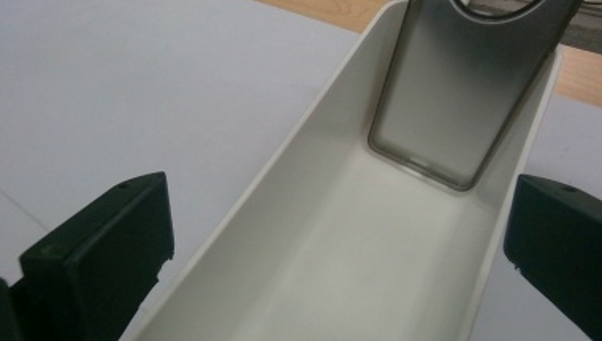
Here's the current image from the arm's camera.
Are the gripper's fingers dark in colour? Yes, they are dark.
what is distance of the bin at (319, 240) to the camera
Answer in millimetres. 225 millimeters
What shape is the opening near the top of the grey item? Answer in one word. Round
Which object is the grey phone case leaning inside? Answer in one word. Bin
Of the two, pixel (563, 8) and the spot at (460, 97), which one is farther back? The spot at (460, 97)
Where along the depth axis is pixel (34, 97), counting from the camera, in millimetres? 332 millimeters
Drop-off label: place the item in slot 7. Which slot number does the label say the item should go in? The label says the item should go in slot 7.
